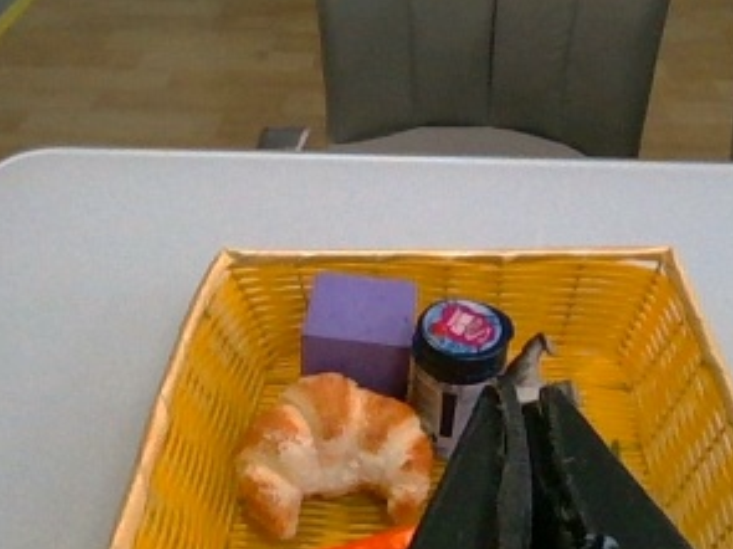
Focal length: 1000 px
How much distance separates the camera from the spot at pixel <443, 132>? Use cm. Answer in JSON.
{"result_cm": 132.3}
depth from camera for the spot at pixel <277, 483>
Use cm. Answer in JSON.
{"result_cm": 48.2}
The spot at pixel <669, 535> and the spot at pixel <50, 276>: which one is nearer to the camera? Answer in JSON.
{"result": "spot at pixel <669, 535>"}
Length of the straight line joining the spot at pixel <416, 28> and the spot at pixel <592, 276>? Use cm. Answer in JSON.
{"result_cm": 72.4}
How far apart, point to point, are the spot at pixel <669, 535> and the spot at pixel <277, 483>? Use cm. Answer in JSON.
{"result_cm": 41.9}
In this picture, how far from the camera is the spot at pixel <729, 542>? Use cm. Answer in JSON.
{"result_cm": 44.8}
